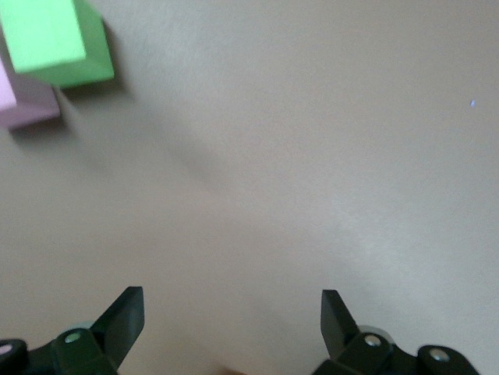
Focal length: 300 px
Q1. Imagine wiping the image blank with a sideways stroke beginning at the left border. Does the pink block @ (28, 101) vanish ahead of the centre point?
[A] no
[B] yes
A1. B

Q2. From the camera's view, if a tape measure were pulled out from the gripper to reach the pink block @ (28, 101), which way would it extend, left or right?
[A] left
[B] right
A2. A

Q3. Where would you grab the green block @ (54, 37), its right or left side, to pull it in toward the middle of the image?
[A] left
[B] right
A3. B

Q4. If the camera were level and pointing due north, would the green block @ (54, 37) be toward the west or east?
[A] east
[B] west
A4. B

